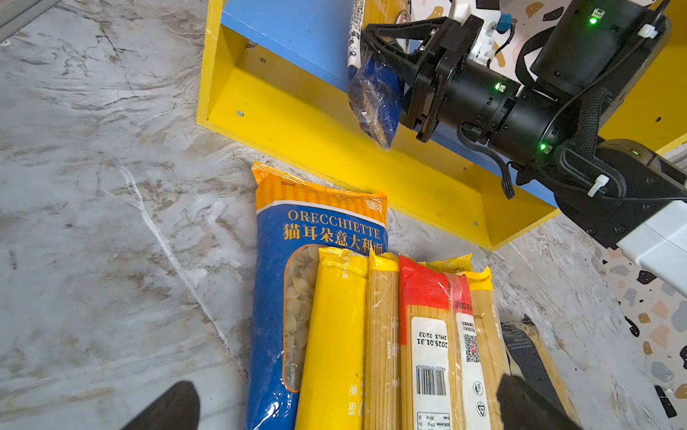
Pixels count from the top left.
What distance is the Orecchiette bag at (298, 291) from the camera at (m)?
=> 0.295 m.
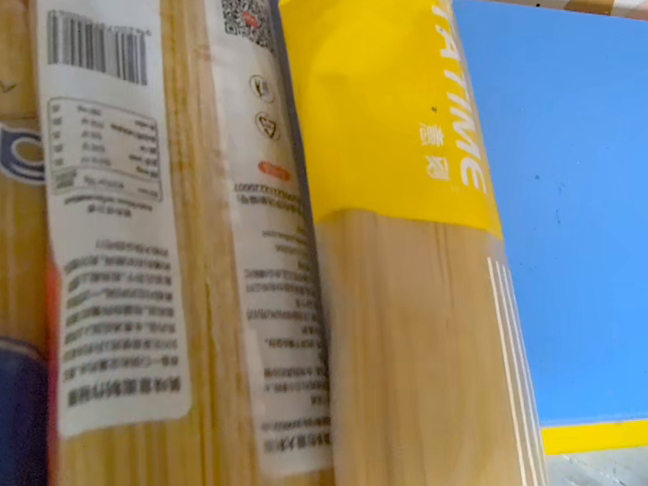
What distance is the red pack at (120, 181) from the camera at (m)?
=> 0.187 m.
